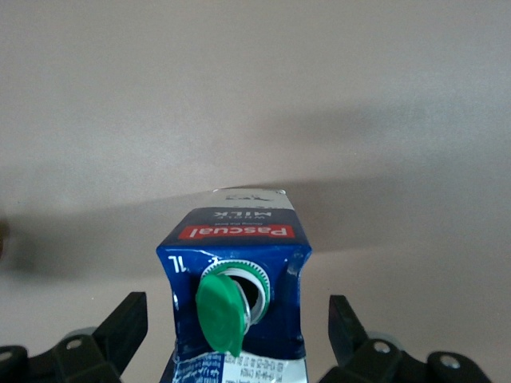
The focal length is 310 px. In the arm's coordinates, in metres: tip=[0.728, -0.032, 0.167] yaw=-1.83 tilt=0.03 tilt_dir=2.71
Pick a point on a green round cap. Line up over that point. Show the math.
Green round cap: at (220, 303)
Spot straight below the gripper: (238, 311)
Offset right in the image ~ -0.003 m
Offset up in the image ~ 0.024 m
Image right, in the arm's axes = (cos(yaw), sin(yaw)) = (cos(-1.83), sin(-1.83)) = (-0.256, -0.967)
Image up, in the arm's axes = (-sin(yaw), cos(yaw)) = (0.967, -0.256)
Move = offset right * image right + offset up * image up = -0.003 * (-0.256, -0.967) + 0.024 * (0.967, -0.256) = (0.024, -0.003) m
Target = tip + move = (0.728, -0.032) + (0.024, -0.003) = (0.752, -0.035) m
Length of the move = sqrt(0.024**2 + (-0.003)**2) = 0.024 m
Lined up already (within 0.02 m)? 0.024 >= 0.02, so no
